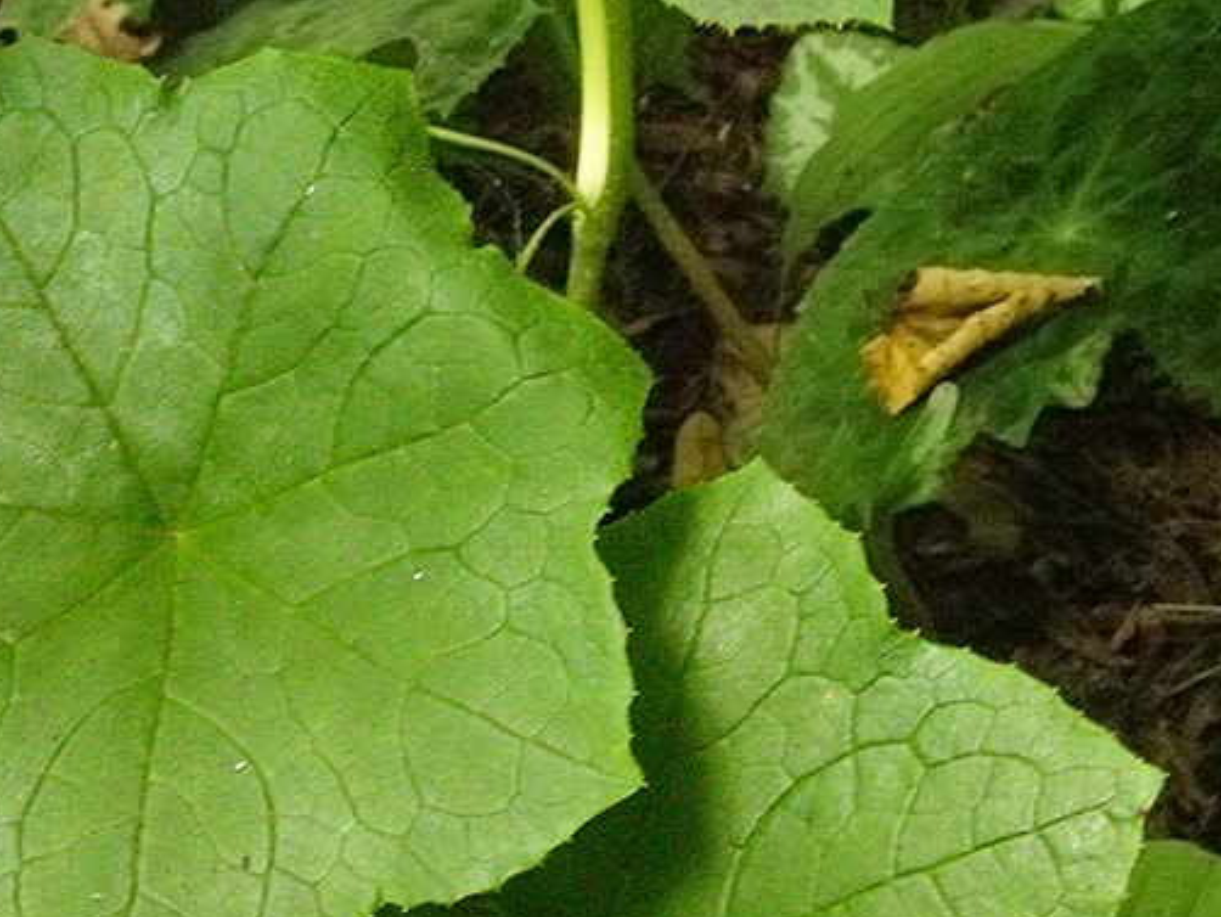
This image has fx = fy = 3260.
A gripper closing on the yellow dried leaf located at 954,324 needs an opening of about 0.026 m.
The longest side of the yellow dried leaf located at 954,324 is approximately 0.065 m.
